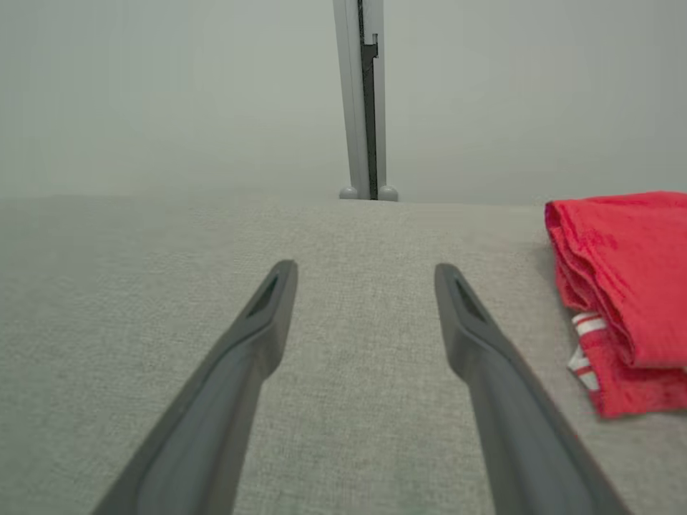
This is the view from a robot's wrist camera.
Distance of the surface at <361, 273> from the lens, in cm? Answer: around 27.0 cm
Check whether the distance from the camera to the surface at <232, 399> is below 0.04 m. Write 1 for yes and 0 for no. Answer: 0
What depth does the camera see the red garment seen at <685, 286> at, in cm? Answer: around 16.4 cm
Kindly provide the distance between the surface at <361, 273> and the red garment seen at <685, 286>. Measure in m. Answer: around 0.195 m
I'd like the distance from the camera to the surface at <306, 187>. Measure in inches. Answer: around 28.5 in
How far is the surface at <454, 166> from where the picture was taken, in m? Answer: around 0.639 m
